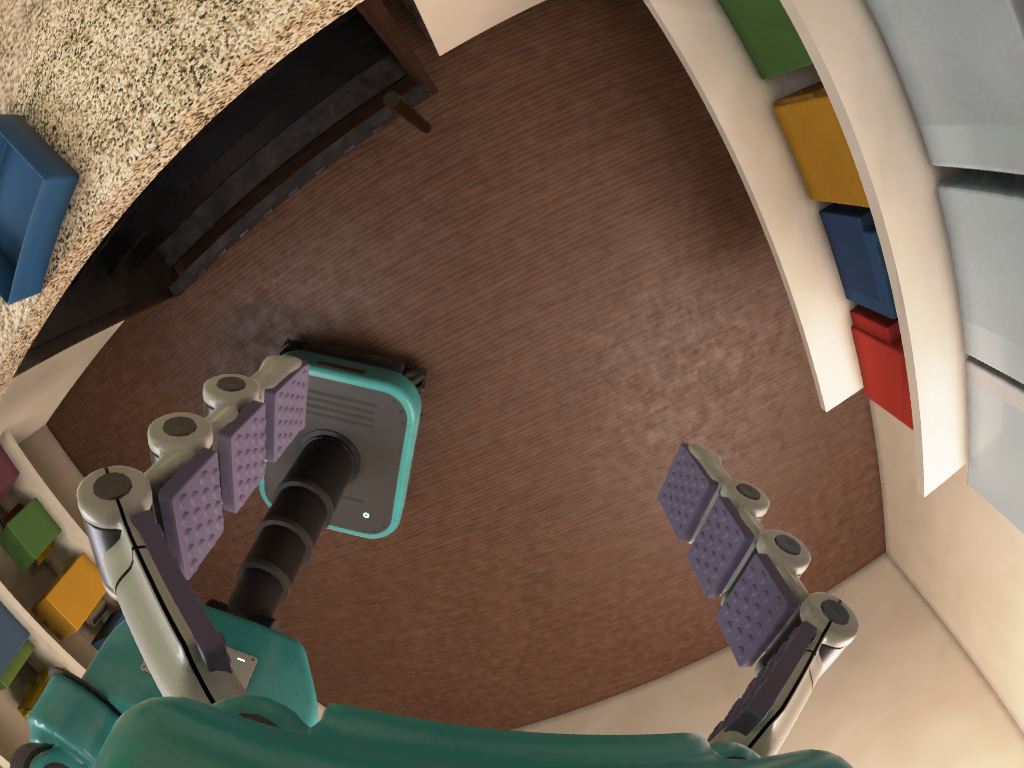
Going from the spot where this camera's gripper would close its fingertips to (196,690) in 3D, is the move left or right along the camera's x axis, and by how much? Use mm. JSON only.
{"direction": "left", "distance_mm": 36}

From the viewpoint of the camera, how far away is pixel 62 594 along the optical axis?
1.078 metres

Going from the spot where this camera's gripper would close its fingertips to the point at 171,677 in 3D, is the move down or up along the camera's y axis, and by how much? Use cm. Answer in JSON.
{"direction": "down", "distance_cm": 2.4}

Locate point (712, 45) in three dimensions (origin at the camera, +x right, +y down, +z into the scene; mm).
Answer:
(402, -678, 777)

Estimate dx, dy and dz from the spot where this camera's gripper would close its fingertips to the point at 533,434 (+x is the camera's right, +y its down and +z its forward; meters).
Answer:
(0.076, 0.151, 1.480)

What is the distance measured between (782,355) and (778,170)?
2.767 feet

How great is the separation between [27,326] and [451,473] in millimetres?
1349

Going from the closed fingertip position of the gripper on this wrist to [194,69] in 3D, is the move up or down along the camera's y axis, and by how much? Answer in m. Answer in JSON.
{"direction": "up", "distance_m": 0.375}

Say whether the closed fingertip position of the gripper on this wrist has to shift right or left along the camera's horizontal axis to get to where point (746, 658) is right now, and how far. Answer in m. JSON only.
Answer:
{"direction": "right", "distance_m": 0.059}

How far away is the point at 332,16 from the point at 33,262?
51.3cm

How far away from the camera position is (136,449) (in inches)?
63.97

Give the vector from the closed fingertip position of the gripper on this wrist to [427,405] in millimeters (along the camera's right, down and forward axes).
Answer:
(-266, 53, 1430)

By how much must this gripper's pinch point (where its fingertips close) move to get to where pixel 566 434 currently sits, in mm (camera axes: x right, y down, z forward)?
(186, 152, 1483)

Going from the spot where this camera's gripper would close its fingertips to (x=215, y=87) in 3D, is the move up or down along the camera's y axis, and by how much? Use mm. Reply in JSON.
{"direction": "up", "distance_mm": 354}

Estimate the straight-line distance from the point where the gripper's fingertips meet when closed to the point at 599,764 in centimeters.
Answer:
11.2

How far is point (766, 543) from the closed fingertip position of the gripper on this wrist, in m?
0.083

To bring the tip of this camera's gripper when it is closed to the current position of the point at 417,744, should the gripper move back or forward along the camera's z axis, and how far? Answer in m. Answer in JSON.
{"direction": "back", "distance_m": 0.110}

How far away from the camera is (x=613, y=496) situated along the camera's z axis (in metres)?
1.735

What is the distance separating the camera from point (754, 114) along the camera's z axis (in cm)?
83.1

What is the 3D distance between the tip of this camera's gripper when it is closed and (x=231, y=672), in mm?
104
